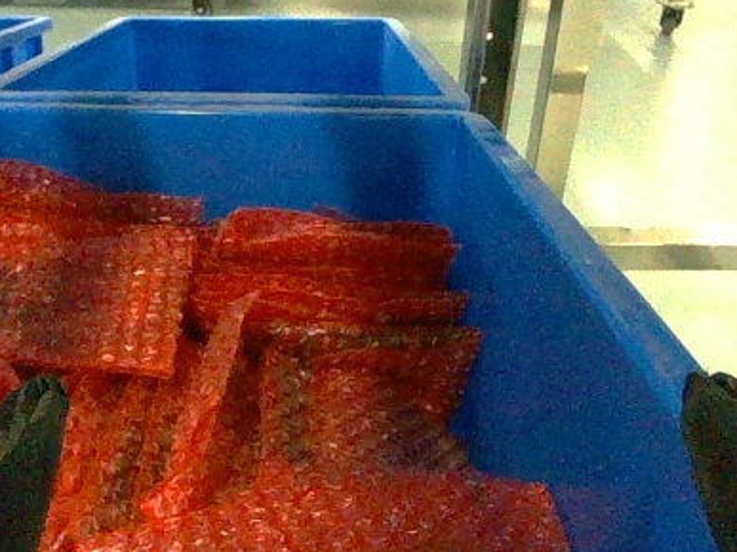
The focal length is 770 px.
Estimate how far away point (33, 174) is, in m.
0.470
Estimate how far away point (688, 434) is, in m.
0.100
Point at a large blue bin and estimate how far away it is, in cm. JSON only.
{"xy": [353, 75], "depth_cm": 94.4}
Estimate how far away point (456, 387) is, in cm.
40.8
